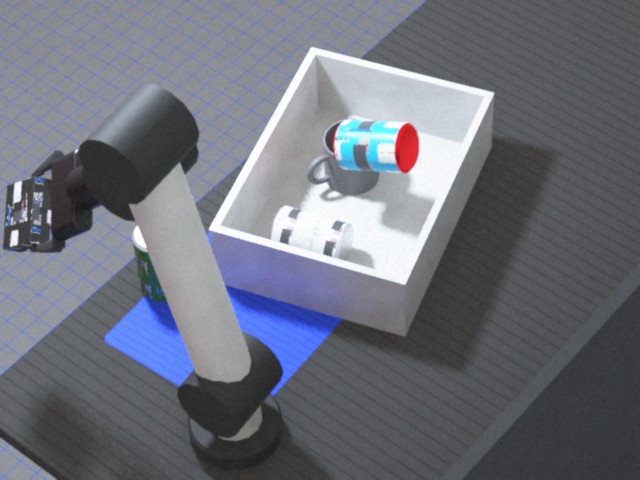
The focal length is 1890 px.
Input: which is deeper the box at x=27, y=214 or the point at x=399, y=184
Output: the point at x=399, y=184
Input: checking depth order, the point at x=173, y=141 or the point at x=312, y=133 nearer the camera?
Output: the point at x=173, y=141
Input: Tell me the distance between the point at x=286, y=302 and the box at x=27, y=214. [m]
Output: about 0.45 meters
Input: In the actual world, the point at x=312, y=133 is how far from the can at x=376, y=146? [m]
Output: about 0.26 meters
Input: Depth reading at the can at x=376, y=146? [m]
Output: about 2.75 meters
